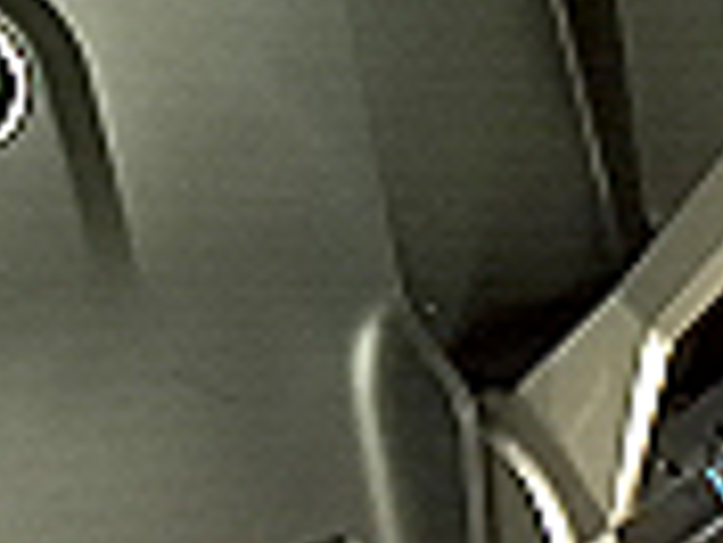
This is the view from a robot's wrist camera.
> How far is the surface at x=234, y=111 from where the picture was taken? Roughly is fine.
Maybe 33 centimetres.
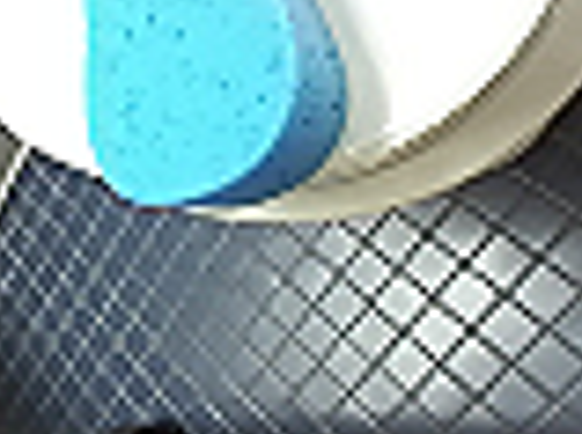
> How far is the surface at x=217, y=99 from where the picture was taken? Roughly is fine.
Maybe 28 centimetres.
